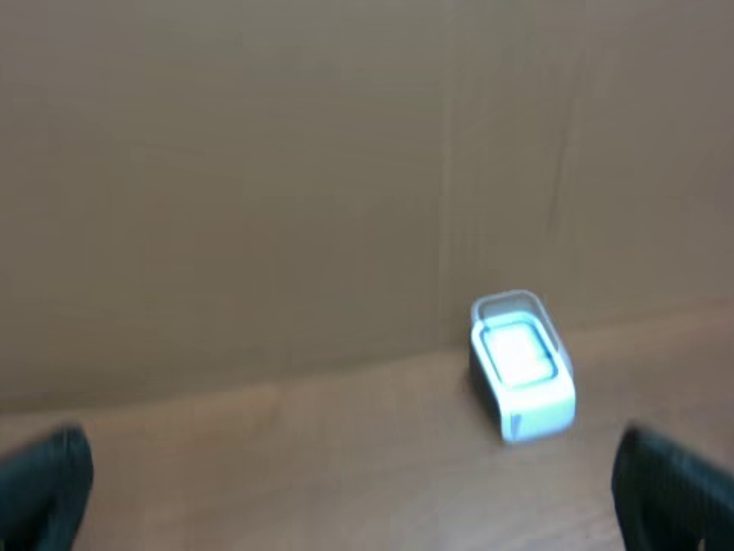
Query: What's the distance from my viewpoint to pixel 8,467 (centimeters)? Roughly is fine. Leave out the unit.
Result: 7
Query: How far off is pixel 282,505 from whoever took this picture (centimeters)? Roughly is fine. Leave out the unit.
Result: 53
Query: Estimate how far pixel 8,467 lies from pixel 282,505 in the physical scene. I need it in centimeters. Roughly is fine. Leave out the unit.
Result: 51
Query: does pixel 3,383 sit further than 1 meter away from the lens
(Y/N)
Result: N
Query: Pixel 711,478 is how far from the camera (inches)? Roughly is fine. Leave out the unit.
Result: 3
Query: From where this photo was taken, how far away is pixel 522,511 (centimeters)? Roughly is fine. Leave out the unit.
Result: 51
